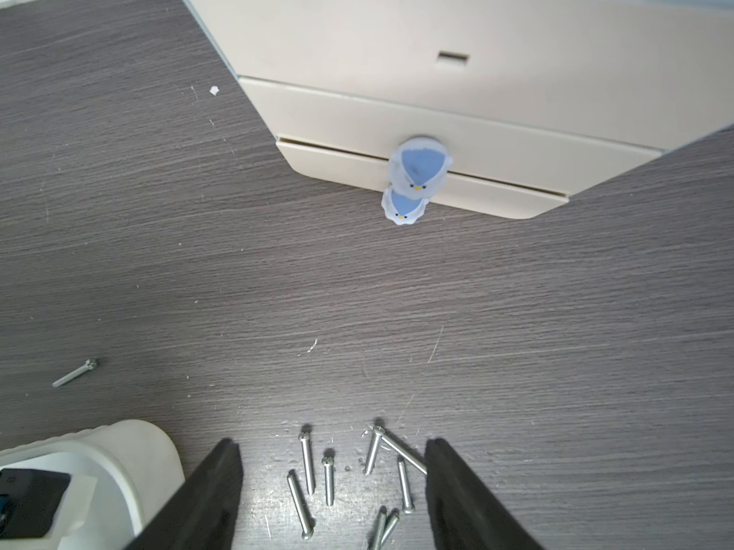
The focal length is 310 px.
Give the depth of the cream cabinet located at (486, 119) relative to the camera. (Unit: inches) Reply in plain English.
Approximately 4.8 inches.
what is distance of the point at (521, 330) to the camera
(Unit: inches) Reply in plain English.
I'd estimate 9.1 inches.
Tell me how far into the scene the point at (424, 376) sits, measured from the camera. (Unit: inches) Reply in plain English.
I'd say 9.1 inches.
what's the real distance the cream cabinet located at (486, 119) to the point at (136, 339)
(Unit: inches) Reply in plain English.
I'd say 11.1 inches.
Camera-wise, the point at (21, 180) or the point at (238, 57), which is closer? Reply in plain English.
The point at (238, 57), it seems.
From where this photo was taken, how far away is the point at (136, 339) (inches)? Reply in plain English.
About 9.4 inches.
Give the depth of the point at (536, 448) relative to the camera. (Unit: inches) Reply in plain English.
Its depth is about 9.0 inches.
For this image, is the point at (516, 464) less than 6.8 inches away from the camera?
No
